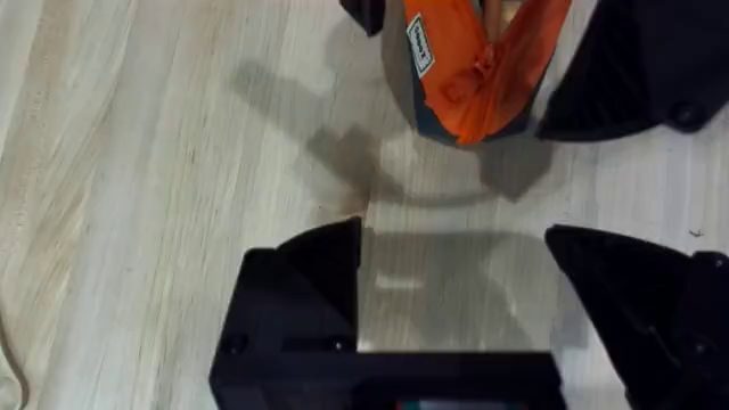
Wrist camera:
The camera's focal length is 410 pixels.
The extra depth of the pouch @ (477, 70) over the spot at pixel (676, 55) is 12.2 centimeters.
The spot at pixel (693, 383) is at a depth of 12.7 centimeters.
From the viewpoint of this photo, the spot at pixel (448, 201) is 30.1 centimeters away.
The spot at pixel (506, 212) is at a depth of 29.5 centimeters.
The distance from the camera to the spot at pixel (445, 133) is 30.1 centimeters.
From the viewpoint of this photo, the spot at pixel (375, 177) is 31.0 centimeters away.
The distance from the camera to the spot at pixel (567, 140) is 16.1 centimeters.
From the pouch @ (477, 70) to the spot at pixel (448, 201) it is 10.1 centimeters.
